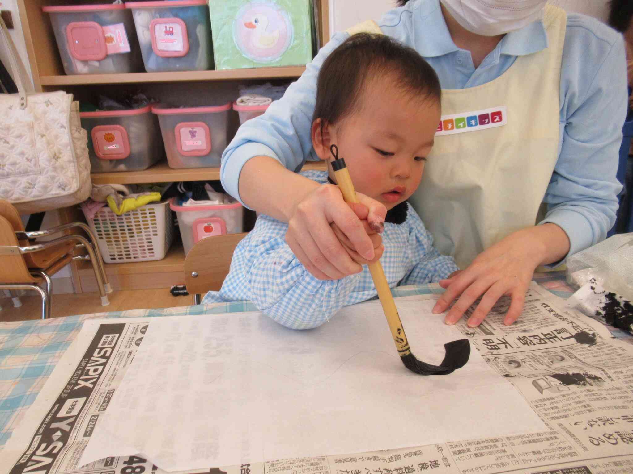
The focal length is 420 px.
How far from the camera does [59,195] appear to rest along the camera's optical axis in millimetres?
1474

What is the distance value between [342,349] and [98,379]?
29 centimetres

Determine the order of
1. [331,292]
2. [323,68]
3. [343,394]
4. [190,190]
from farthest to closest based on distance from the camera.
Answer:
[190,190] → [323,68] → [331,292] → [343,394]

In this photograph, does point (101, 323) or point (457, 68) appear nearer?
point (101, 323)

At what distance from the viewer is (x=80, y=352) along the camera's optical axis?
0.52m

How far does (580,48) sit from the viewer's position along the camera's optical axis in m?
0.69

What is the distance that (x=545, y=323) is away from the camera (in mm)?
583

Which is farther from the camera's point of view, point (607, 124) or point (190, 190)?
point (190, 190)

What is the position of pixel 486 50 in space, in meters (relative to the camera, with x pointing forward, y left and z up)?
(0.74, -0.30, 0.33)

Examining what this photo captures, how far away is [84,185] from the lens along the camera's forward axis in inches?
60.1

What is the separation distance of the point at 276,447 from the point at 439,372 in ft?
0.67

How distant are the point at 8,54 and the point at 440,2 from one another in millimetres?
1525

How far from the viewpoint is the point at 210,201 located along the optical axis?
1.75m

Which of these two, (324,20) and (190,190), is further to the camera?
(190,190)

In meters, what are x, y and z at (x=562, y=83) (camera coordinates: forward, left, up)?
(0.70, -0.41, 0.26)

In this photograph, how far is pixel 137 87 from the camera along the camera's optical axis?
6.37ft

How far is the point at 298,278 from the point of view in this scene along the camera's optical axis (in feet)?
1.78

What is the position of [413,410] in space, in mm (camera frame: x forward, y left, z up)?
(423, -98, -177)

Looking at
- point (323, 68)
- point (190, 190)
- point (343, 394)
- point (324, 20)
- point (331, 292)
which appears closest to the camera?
point (343, 394)

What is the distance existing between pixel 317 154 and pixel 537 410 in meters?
0.48

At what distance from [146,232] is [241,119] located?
647 millimetres

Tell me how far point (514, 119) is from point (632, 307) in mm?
346

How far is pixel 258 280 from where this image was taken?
22.4 inches
